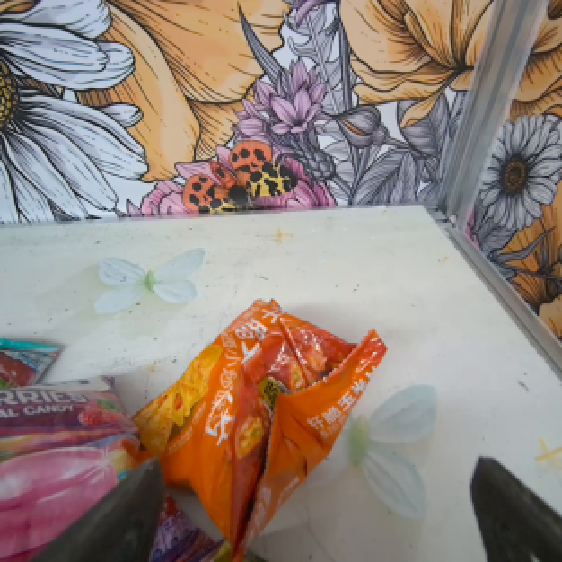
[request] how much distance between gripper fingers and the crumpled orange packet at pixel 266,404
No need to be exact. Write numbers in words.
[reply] Six centimetres
